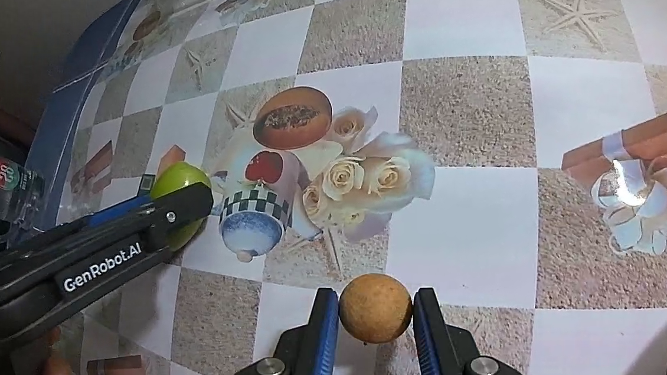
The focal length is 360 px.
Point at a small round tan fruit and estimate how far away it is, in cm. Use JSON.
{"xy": [374, 302], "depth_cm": 12.0}
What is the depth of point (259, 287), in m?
0.183
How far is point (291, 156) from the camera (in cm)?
19.8
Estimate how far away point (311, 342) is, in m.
0.091
